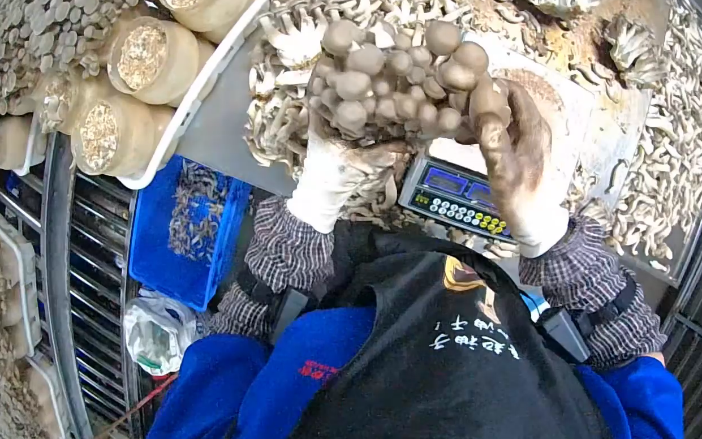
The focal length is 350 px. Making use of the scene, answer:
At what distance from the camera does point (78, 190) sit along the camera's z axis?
4.178ft

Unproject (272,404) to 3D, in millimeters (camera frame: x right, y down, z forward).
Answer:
(-58, 130, 216)

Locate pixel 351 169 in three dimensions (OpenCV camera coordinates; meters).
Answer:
(0.000, -0.047, 0.323)

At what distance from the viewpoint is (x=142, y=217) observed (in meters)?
1.23

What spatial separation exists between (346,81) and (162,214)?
1.46 metres

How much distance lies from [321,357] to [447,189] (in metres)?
0.37

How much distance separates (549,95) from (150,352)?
1547 mm

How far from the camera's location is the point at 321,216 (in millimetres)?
380

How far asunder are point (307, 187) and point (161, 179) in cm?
118.7

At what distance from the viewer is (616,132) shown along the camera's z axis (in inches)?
21.85

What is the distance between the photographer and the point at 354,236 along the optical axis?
576 millimetres

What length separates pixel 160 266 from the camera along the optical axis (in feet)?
4.63

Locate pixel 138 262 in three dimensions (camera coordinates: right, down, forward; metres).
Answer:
(-0.910, 0.179, 1.270)

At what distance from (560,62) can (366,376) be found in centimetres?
65.0

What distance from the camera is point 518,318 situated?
330 mm

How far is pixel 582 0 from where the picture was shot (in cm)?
39.5

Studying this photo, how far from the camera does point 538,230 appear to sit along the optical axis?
272mm
